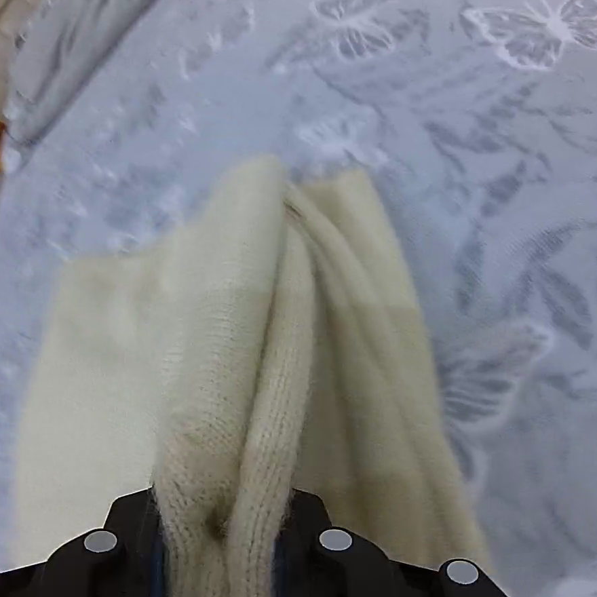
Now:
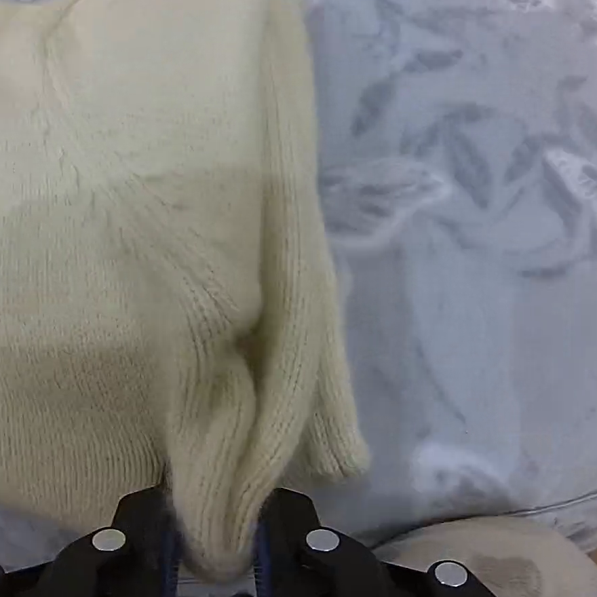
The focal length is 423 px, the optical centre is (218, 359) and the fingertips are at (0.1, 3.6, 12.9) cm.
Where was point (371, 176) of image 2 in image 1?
[484, 350]
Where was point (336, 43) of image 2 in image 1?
[417, 208]
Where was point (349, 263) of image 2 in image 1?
[482, 444]
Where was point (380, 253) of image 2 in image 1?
[506, 427]
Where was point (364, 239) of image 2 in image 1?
[491, 418]
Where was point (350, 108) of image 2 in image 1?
[450, 282]
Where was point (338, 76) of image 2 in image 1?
[429, 249]
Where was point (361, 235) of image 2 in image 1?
[488, 416]
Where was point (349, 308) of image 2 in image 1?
[486, 485]
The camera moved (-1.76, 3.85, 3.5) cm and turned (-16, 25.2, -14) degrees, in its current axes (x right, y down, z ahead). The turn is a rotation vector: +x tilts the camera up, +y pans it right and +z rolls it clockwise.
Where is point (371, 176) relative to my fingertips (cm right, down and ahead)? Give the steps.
Same point in image 1: (484, 350)
Lens distortion: too large to triangulate
Estimated depth ≈ 14.1 cm
Right of the camera ≈ 5.8 cm
Down from the camera ≈ -6.9 cm
Offset = (right, down, depth) - fingertips = (5.8, -6.9, 14.1) - (0.1, 3.6, 12.9) = (5.7, -10.5, 1.2) cm
If I closed now, would that point be between the fingertips? no
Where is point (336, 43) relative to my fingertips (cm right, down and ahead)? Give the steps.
Same point in image 1: (417, 208)
Lens distortion: too large to triangulate
Estimated depth ≈ 15.3 cm
Right of the camera ≈ 5.6 cm
Down from the camera ≈ -15.0 cm
Offset = (right, down, depth) - fingertips = (5.6, -15.0, 15.3) - (0.1, 3.6, 12.9) = (5.5, -18.6, 2.4) cm
If I closed now, would that point be between the fingertips? no
